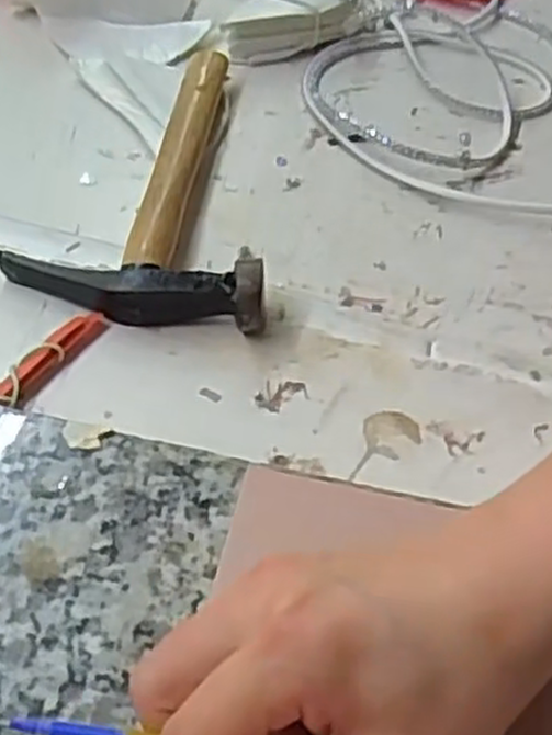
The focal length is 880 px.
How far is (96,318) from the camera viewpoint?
1.402 ft

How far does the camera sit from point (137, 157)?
53.1 cm

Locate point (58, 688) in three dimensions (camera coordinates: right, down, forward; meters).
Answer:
(-0.072, 0.106, 0.290)

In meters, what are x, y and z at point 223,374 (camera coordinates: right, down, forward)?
(-0.025, 0.003, 0.416)

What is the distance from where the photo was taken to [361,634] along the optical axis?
231 mm

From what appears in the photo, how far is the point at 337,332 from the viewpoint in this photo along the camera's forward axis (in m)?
0.44

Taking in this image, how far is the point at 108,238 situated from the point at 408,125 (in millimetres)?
217

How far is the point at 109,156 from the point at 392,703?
39.5cm

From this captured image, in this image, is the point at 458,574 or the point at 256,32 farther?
the point at 256,32

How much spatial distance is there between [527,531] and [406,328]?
0.19m

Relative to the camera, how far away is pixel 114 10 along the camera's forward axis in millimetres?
628

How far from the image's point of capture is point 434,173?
0.52 meters

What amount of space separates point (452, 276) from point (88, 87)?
280 millimetres

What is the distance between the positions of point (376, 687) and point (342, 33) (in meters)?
0.50

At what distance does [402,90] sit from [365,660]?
0.45 m

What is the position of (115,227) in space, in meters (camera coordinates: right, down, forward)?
(-0.090, -0.079, 0.486)

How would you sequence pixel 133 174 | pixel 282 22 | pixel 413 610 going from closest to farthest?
pixel 413 610, pixel 133 174, pixel 282 22

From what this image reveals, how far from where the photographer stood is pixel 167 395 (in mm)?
404

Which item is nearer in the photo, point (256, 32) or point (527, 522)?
point (527, 522)

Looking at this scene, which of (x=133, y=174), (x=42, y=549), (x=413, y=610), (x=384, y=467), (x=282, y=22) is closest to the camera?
(x=413, y=610)

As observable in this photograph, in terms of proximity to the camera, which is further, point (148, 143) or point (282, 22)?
point (282, 22)

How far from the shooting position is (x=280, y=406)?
406mm

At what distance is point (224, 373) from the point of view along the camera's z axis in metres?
0.42
